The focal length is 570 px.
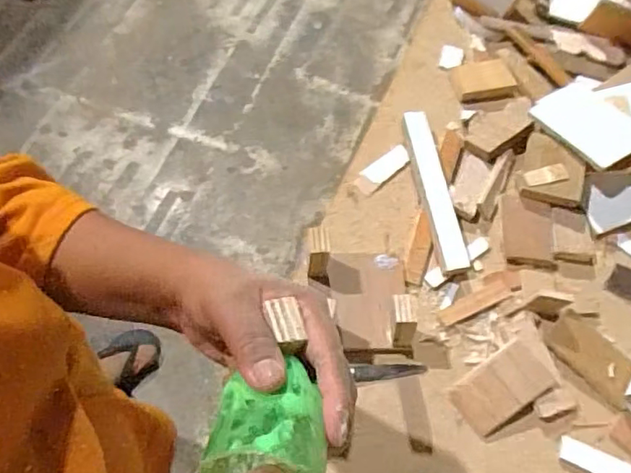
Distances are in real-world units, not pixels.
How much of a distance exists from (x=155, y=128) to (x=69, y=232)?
57.61 inches

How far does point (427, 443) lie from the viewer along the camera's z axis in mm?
529

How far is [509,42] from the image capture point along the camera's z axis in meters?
0.784

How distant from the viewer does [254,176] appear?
1.699 meters

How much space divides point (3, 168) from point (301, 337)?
254 millimetres

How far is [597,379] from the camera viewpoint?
0.565m

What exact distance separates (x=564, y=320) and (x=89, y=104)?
1.656 m

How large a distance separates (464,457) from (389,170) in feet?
1.042

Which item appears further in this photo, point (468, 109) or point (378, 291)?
point (468, 109)

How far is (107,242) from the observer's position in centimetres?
37.0

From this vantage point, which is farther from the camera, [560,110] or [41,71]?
[41,71]

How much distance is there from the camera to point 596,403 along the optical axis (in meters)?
0.559

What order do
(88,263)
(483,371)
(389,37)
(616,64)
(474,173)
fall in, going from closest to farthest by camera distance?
(88,263) < (483,371) < (474,173) < (616,64) < (389,37)

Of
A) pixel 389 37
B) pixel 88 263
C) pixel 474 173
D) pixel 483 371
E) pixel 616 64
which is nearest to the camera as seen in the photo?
pixel 88 263

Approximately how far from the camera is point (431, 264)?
2.010 ft

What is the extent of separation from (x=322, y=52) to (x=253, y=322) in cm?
186.1

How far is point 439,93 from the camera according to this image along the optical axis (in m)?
0.740

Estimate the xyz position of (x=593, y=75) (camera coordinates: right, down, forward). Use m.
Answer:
(0.355, -0.207, 0.754)

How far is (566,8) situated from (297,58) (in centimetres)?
127.5

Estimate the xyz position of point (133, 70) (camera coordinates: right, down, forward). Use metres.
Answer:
(-0.627, -0.571, 1.910)

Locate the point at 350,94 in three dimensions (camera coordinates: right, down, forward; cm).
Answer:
(11.3, -47.0, 189.1)

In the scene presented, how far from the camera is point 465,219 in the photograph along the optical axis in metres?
0.643

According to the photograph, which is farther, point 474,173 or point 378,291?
point 474,173
